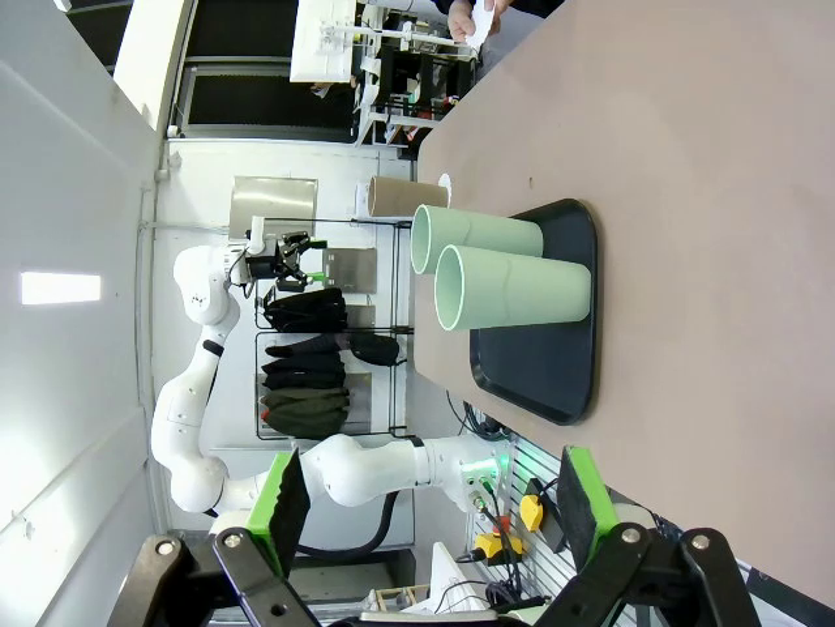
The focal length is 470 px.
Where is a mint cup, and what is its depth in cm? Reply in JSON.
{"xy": [485, 288], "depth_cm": 44.4}
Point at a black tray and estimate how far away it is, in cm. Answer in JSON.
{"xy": [538, 366], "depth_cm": 61.3}
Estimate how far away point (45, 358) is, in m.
1.978
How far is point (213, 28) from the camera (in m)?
3.779
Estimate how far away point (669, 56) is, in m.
0.348
